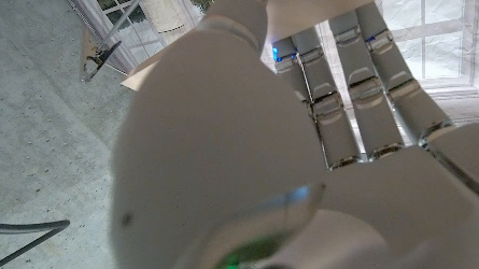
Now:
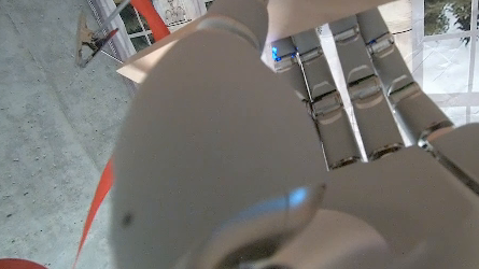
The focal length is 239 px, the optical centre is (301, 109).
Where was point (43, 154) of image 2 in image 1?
[52, 135]
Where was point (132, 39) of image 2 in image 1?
[108, 14]
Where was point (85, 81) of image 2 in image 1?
[71, 63]
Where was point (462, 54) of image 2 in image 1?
out of view
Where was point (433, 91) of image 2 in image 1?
[393, 28]
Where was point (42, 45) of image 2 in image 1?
[20, 33]
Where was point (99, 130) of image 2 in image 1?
[96, 108]
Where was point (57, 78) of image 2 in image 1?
[44, 63]
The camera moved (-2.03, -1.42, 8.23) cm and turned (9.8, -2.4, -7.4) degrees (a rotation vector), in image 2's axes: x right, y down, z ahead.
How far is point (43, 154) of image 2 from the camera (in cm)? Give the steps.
Match in image 1: (52, 135)
Lens distortion: small
Corrected for the turn = (52, 135) rotated by (-9.8, 2.4, 7.4) degrees = (63, 144)
Parallax in x = 63 - 43 = 20 px
Pixels from centre = 63 - 301 = -238 px
Depth = (focal length × move right - pixels from centre × move ahead) / parallax = (239 × (-2.03) - (-238) × 8.23) / 20 = (-485.17 - (-1958.74)) / 20 = 1473.57 / 20 = 73.7 cm
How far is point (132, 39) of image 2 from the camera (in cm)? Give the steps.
Match in image 1: (108, 14)
Lens distortion: small, but non-square pixels can throw off triangulation
Estimated depth ≈ 80.5 cm
